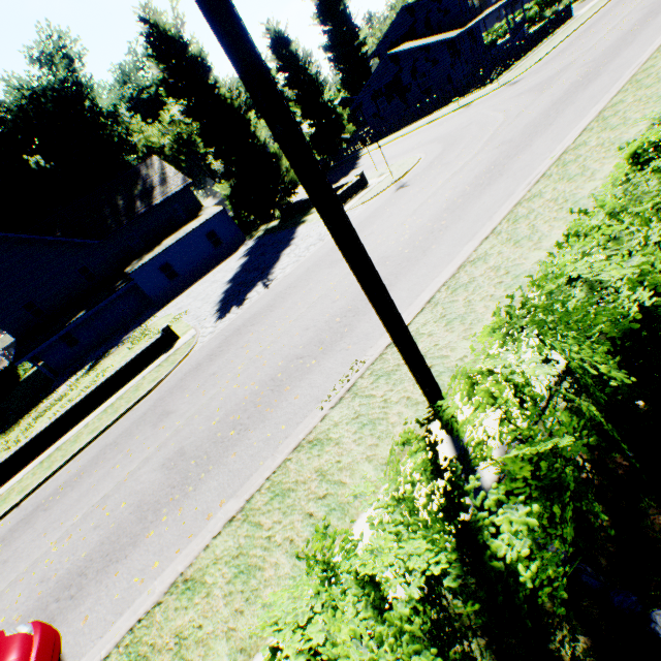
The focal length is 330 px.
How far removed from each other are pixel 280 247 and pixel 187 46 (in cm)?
1599

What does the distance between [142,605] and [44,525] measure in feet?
19.8

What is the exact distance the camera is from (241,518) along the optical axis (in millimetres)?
5277

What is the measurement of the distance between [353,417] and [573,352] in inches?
141

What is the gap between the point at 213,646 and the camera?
13.1 ft

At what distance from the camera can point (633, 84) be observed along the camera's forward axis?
34.8 feet

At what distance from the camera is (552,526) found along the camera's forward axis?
2.62m

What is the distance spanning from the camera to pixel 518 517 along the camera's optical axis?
75.9 inches

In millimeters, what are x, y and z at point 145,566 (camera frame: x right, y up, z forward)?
(-3225, -4106, 5750)

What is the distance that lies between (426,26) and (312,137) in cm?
1852

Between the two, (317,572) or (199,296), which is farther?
(199,296)

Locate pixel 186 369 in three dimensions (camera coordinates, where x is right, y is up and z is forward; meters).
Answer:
(-5.41, -1.45, 12.41)

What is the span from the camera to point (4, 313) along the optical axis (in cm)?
2727

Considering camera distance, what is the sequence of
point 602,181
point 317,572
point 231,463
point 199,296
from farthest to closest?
point 199,296 > point 602,181 > point 231,463 > point 317,572

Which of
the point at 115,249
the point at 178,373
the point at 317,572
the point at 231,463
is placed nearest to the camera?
the point at 317,572

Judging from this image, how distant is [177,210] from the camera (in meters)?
41.9

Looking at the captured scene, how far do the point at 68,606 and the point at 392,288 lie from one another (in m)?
9.27

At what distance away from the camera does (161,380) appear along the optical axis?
1283 cm

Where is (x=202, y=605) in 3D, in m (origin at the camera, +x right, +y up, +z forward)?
(-1.72, -3.72, 4.46)

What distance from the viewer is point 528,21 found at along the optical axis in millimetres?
45375

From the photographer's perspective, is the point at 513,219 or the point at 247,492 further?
the point at 513,219

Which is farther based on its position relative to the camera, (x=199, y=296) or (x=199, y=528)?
(x=199, y=296)

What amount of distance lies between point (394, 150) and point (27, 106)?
3986cm
